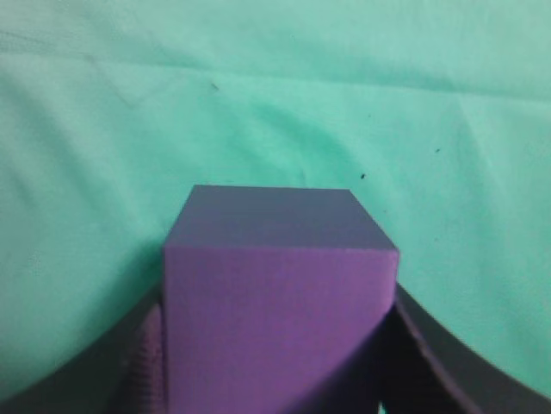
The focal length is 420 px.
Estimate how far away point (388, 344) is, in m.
0.105
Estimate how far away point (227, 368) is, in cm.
10.1
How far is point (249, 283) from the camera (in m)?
0.098
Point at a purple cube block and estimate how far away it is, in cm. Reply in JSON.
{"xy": [280, 275], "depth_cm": 9.8}
